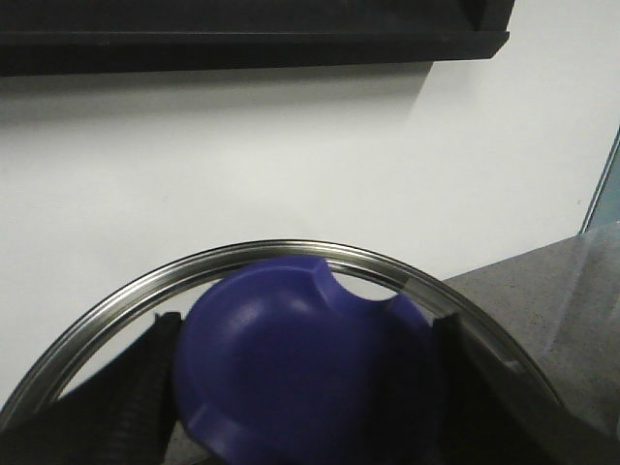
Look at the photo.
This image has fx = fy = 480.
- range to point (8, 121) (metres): 0.31
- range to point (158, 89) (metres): 0.35
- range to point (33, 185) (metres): 0.33
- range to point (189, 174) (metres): 0.39
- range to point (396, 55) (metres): 0.37
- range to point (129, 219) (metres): 0.38
